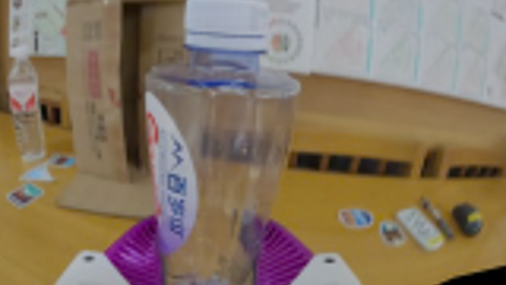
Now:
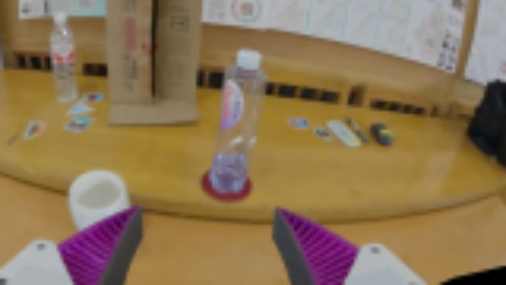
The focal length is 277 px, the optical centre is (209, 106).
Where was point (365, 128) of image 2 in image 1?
[446, 214]
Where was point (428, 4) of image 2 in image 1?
[503, 26]
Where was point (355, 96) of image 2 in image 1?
[429, 164]
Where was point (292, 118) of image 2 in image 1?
[347, 210]
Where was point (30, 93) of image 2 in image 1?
out of view
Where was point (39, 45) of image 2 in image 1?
hidden
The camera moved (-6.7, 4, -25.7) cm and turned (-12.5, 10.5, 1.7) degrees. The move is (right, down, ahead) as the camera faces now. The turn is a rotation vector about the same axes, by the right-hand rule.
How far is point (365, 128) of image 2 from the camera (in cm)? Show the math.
Match in image 1: (446, 214)
Lens distortion: too large to triangulate
Estimated depth ≈ 70.4 cm
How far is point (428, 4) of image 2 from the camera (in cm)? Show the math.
Match in image 1: (503, 26)
Lens distortion: too large to triangulate
Estimated depth ≈ 67.6 cm
